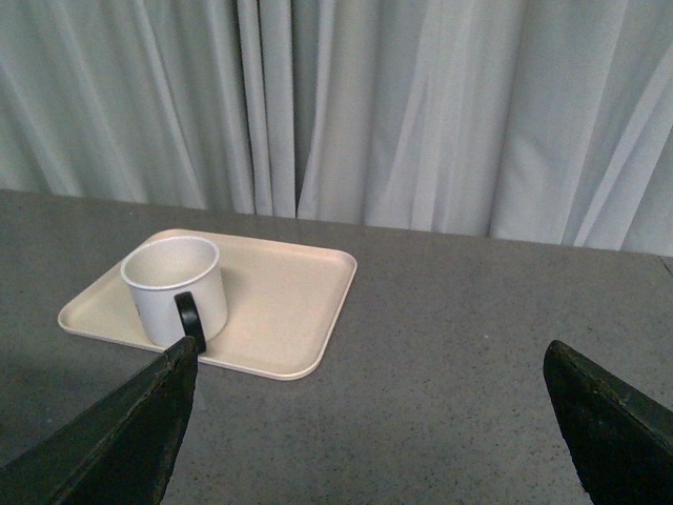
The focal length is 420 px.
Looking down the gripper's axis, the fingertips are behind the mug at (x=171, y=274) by 304 mm.
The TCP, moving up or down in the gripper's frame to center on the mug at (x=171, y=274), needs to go 171 mm down.
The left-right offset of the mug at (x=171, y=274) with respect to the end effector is 186 mm to the left.
